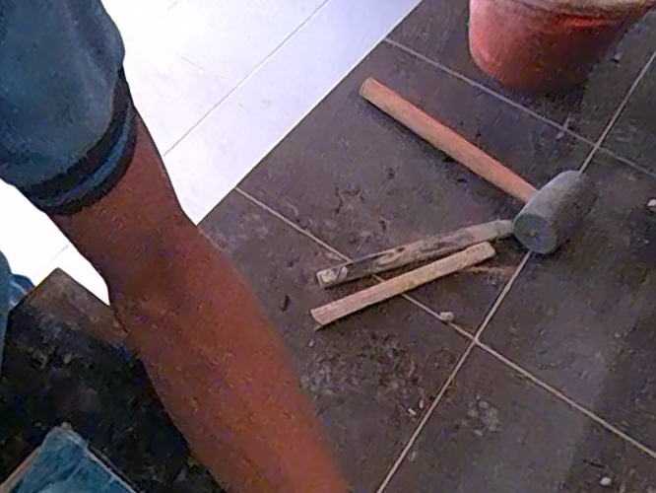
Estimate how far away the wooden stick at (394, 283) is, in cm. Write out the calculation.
Opposite edges: (314, 319), (494, 248)
True size ≈ 19.0 cm
Size in pixels = √((494 - 314)² + (319 - 248)²) = 193 px
Focal length ≈ 590 px
Depth = focal length × true size / size in pixels = 590 × 19.0 / 193 = 58.1 cm
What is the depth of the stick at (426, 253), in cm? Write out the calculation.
Opposite edges: (317, 281), (512, 225)
True size ≈ 20.5 cm
Size in pixels = √((512 - 317)² + (281 - 225)²) = 203 px
Depth = focal length × true size / size in pixels = 590 × 20.5 / 203 = 59.6 cm
